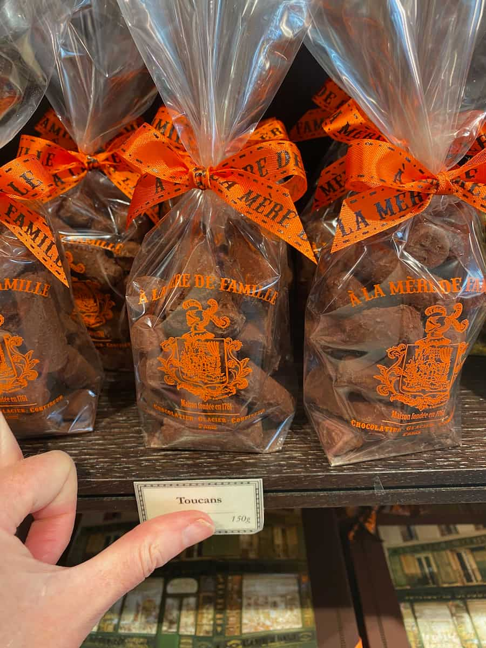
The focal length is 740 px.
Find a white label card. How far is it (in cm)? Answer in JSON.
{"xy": [206, 498], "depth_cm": 43.4}
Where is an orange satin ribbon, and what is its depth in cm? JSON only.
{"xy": [230, 178], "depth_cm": 40.7}
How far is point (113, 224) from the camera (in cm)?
47.5
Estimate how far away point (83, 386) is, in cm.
47.3
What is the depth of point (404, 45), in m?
0.395
